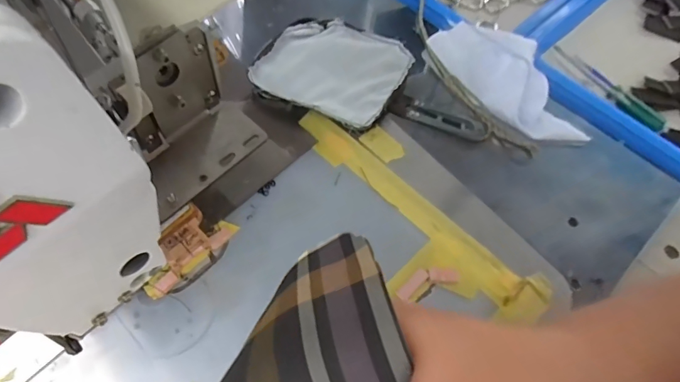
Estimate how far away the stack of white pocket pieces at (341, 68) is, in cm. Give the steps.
Endpoints: (270, 42), (391, 94)
Real size ≈ 12.9 cm
Size in pixels = √((391 - 270)² + (94 - 42)²) = 132 px
Focal length ≈ 440 px
Depth = focal length · real size / size in pixels = 440 · 12.9 / 132 = 43.0 cm
